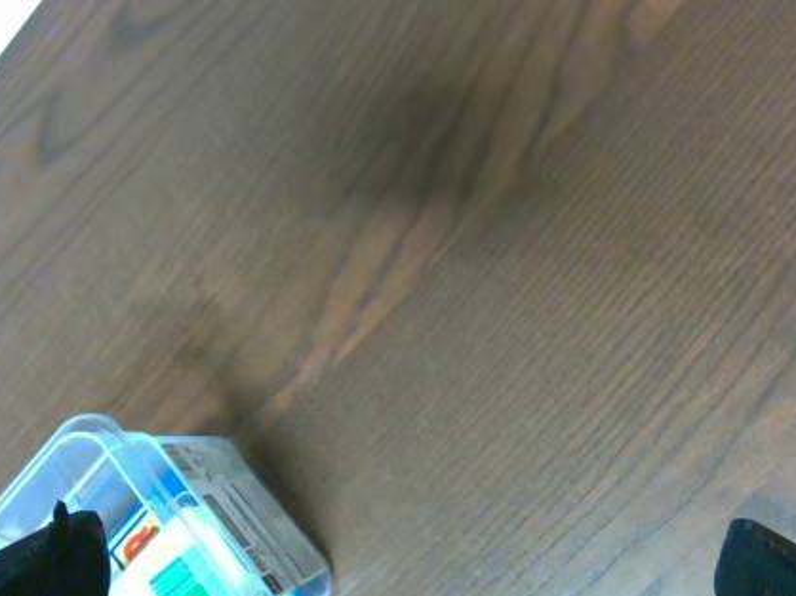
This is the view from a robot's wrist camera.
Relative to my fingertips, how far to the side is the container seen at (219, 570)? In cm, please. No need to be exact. About 9 cm to the left, I think.
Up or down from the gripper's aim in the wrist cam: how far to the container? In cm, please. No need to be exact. 13 cm down relative to the gripper axis.
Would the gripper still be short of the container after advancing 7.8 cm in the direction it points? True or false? True.
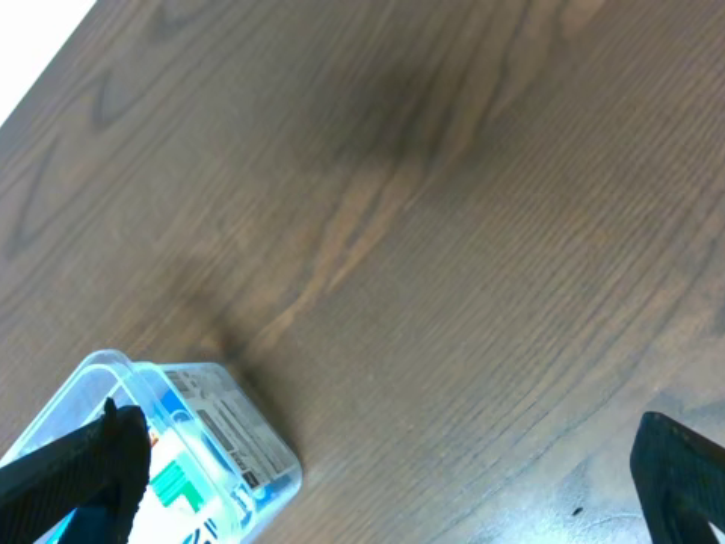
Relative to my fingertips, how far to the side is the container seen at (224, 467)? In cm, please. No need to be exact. About 9 cm to the left, I think.
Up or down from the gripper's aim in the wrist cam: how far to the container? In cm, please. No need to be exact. 14 cm down relative to the gripper axis.
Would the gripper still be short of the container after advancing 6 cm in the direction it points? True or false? True.
